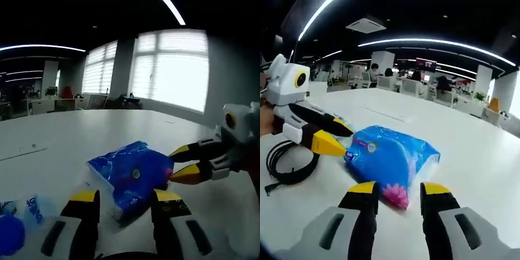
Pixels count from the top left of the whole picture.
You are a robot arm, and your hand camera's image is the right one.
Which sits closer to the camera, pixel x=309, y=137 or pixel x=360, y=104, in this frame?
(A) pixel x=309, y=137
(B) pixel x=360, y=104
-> A
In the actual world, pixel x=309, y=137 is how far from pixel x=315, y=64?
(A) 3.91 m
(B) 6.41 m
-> B
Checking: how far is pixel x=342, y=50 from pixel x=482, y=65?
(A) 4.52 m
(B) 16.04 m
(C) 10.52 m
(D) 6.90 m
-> D
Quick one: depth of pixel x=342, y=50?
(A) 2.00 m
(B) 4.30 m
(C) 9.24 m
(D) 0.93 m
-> B
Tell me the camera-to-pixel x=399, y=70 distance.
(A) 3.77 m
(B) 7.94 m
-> A
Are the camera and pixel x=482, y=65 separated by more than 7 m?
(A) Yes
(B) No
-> B
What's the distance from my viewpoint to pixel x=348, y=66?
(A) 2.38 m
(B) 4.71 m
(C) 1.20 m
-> B
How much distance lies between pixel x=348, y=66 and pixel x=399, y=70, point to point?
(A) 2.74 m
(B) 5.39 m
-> A
